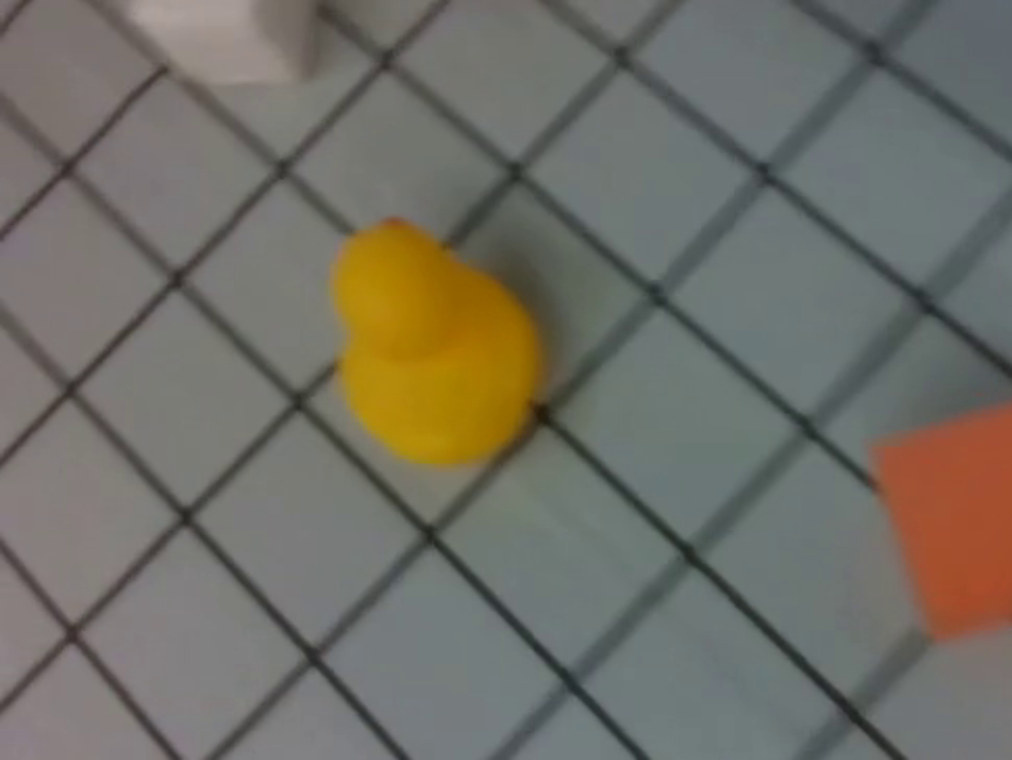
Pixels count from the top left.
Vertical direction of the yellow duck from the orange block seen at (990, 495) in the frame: up
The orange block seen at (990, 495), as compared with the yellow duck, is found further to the right in the image.
